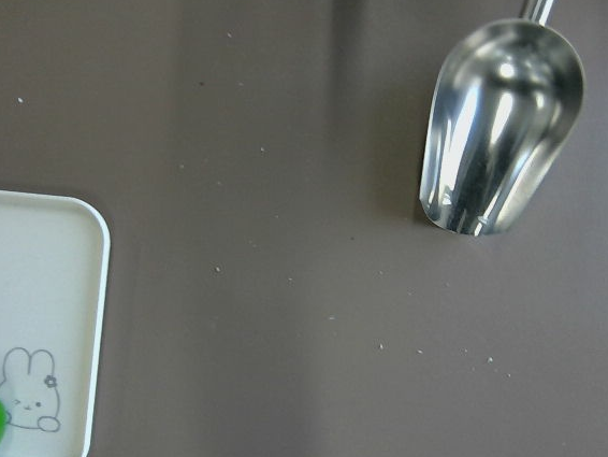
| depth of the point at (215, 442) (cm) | 38 |
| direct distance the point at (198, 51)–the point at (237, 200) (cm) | 12 |
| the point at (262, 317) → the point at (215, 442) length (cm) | 10 |
